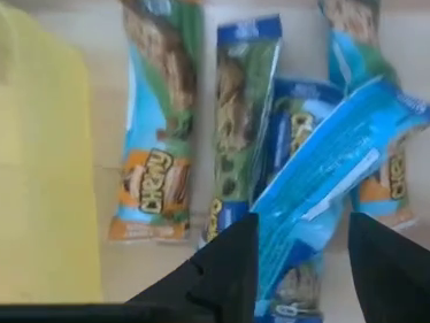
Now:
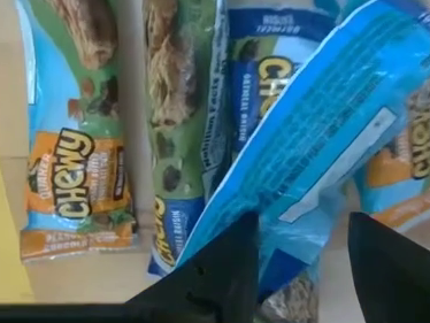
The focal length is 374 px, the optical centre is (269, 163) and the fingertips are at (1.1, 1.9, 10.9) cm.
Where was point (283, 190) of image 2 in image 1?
[307, 197]
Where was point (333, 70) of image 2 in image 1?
[343, 124]
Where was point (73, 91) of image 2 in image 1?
[161, 124]
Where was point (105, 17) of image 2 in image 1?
[191, 78]
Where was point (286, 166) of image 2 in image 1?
[310, 182]
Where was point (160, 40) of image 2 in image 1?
[229, 96]
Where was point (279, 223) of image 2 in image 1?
[301, 221]
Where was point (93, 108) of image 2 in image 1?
[176, 136]
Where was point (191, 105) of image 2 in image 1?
[248, 138]
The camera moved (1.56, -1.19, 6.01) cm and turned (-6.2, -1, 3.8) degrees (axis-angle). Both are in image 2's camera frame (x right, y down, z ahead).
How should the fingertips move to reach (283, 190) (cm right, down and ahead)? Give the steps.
Match in image 1: (307, 197)
Lens distortion: small
Without the rotation = (307, 197) rotated by (6.2, 1, -3.8) degrees = (314, 154)
Disparity in y = 154 - 190 = -36 px
Pixels from centre = 154 - 163 = -9 px
Depth = (focal length * move down - pixels from centre * move ahead) / disparity = (374 * (-1.19) - (-9) * 6.01) / (-36) = (-445.06 - (-54.09)) / (-36) = -390.97 / (-36) = 10.9 cm
Right of the camera = (x - centre x) * depth / focal length = (283 - 269) * 10.9 / 374 = 0.4 cm
Down from the camera = (y - centre y) * depth / focal length = (190 - 163) * 10.9 / 374 = 0.8 cm
From the fingertips = (right, down, depth) - fingertips = (0.4, 0.8, 10.9) - (1.1, 1.9, 10.9) = (-0.7, -1.1, 0.0) cm
Would the fingertips close on that exact spot? yes
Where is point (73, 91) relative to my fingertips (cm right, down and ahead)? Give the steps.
Match in image 1: (161, 124)
Lens distortion: small
Without the rotation = (161, 124) rotated by (6.2, 1, -3.8) degrees = (163, 90)
Disparity in x = 163 - 73 = 90 px
Pixels from centre = 163 - 269 = -106 px
Depth = (focal length * move right - pixels from centre * move ahead) / disparity = (374 * 1.56 - (-106) * 6.01) / 90 = (583.44 - (-637.06)) / 90 = 1220.5 / 90 = 13.6 cm
Right of the camera = (x - centre x) * depth / focal length = (73 - 269) * 13.6 / 374 = -7.1 cm
Down from the camera = (y - centre y) * depth / focal length = (91 - 163) * 13.6 / 374 = -2.6 cm
From the fingertips = (right, down, depth) - fingertips = (-7.1, -2.6, 13.6) - (1.1, 1.9, 10.9) = (-8.2, -4.5, 2.7) cm
Would the fingertips close on that exact spot? no
